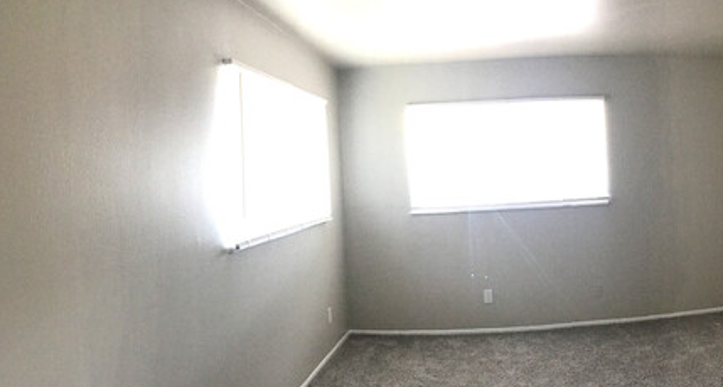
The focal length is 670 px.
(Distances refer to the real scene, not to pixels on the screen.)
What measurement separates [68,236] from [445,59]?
12.8 ft

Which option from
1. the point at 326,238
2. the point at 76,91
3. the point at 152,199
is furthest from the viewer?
the point at 326,238

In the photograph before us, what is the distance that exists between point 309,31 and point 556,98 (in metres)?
2.37

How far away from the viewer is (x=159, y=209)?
2.45 meters

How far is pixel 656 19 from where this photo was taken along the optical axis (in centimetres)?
413

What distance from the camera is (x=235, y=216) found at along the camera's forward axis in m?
3.13

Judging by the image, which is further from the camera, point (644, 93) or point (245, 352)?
point (644, 93)

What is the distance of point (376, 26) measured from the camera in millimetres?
3990

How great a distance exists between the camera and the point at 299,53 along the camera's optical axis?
172 inches

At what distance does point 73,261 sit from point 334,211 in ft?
11.1

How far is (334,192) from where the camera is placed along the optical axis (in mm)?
5270

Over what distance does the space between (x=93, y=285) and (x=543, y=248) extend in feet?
13.8

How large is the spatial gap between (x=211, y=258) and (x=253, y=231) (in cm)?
52

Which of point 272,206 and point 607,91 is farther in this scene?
point 607,91

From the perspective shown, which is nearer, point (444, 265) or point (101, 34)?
point (101, 34)

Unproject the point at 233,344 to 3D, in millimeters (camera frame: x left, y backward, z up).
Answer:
(597, -3071, -703)

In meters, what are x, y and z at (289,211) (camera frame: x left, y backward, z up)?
(0.44, -4.02, -0.11)

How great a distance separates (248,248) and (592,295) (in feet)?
11.2

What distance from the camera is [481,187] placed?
5.52m

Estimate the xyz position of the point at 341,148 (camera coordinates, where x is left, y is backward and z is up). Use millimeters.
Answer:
(168, -5557, 367)

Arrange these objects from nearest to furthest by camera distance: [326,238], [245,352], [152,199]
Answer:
[152,199] < [245,352] < [326,238]

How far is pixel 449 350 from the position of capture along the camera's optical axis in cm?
499

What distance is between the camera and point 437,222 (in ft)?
18.0
